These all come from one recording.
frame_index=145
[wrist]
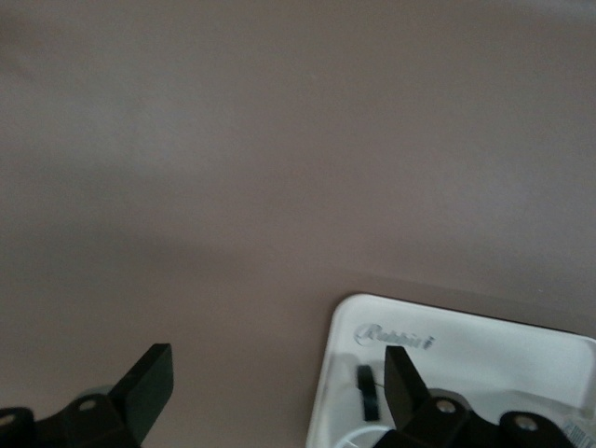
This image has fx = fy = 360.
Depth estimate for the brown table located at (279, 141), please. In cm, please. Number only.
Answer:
39.2
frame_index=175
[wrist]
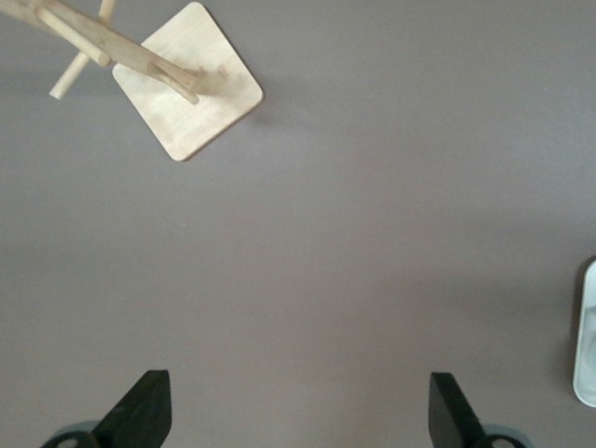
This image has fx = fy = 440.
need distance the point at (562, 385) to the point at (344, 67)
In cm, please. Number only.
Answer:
55.0
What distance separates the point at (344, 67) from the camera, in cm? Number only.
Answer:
60.0
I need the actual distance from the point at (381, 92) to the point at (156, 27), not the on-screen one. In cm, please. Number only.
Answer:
33.0
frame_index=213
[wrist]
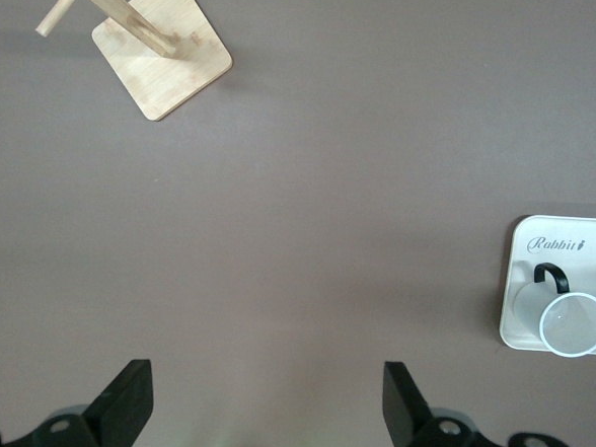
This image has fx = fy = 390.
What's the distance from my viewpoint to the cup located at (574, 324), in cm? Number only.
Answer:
59.7
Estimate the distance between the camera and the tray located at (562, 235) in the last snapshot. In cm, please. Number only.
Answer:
62.0
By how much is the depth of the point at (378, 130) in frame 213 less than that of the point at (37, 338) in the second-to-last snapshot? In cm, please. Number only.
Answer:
10.5
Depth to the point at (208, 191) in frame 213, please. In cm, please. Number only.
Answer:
63.0
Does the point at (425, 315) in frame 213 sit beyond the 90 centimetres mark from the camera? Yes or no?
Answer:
no
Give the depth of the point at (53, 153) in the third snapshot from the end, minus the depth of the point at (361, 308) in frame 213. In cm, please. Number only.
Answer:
-24.2
